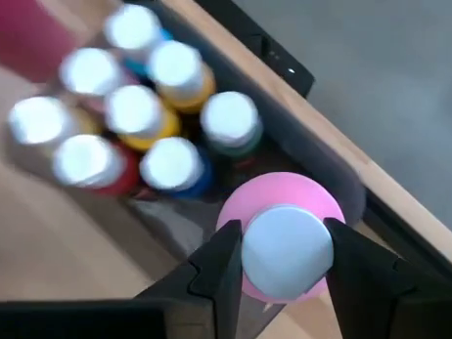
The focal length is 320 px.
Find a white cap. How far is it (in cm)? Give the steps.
Pixel: (287, 250)
Edges: (252, 283), (317, 218)
Apparent span = sqrt((317 - 252)^2 + (283 - 218)^2) = 92 px
Actual span: about 2.7 cm
Distance = focal length * actual span / apparent span = 320 * 2.7 / 92 = 9.4 cm
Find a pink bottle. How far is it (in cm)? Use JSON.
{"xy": [7, 29], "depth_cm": 21.5}
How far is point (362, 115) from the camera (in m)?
1.157
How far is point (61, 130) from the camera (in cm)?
17.1
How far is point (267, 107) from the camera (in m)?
0.229
